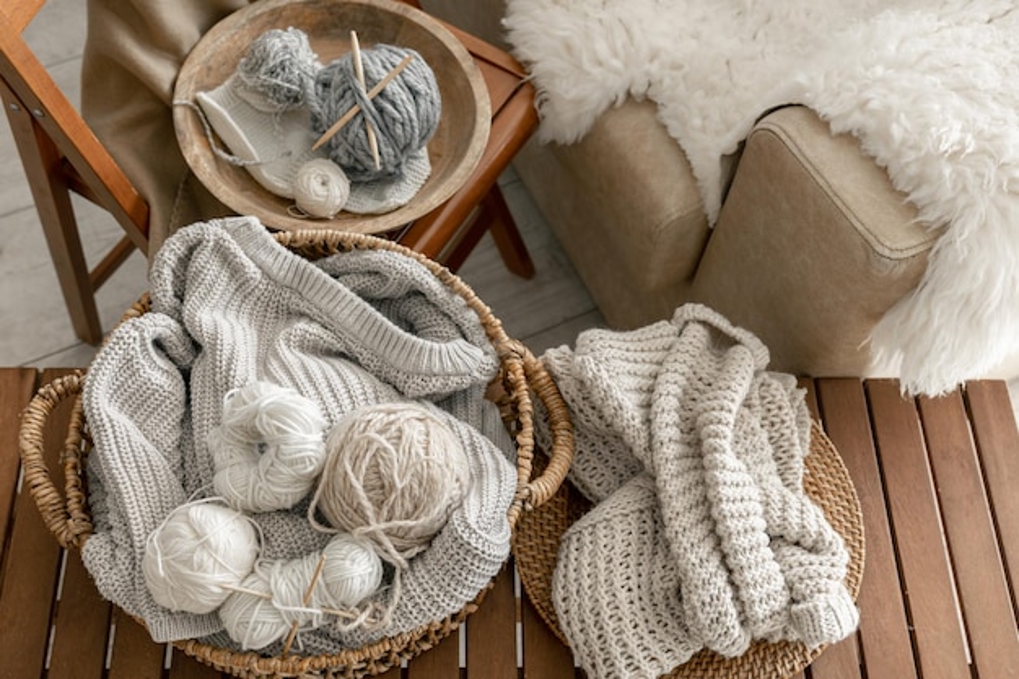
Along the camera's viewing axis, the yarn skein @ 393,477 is 5 feet out.
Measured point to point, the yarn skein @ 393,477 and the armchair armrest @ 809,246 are 2 feet apart.
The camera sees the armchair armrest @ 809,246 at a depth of 6 feet.
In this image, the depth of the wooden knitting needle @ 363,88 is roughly 6 feet.
